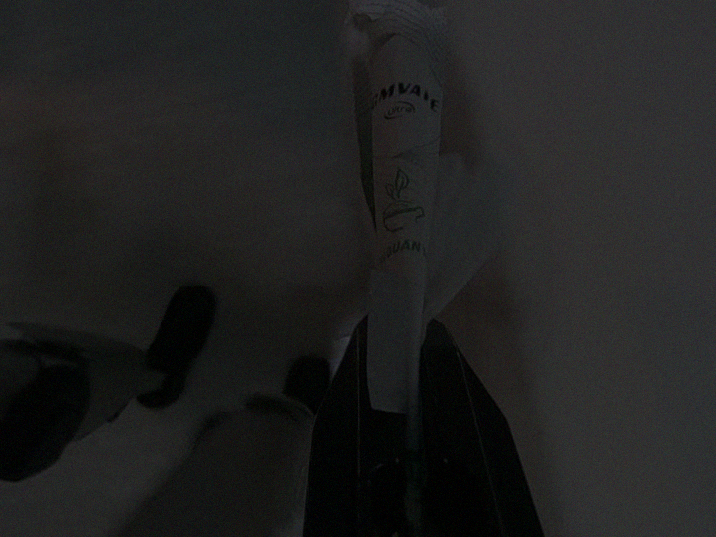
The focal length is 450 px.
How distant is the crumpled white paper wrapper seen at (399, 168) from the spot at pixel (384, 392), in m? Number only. 0.049
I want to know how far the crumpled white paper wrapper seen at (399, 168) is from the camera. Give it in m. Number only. 0.099
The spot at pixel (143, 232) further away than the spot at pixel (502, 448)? Yes.
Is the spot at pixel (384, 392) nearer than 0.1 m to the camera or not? Yes.
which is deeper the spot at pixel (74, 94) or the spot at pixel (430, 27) spot at pixel (74, 94)
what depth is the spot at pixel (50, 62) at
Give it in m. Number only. 0.798
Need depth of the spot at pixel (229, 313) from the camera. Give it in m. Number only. 0.745
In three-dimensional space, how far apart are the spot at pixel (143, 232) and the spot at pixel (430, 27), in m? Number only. 0.774
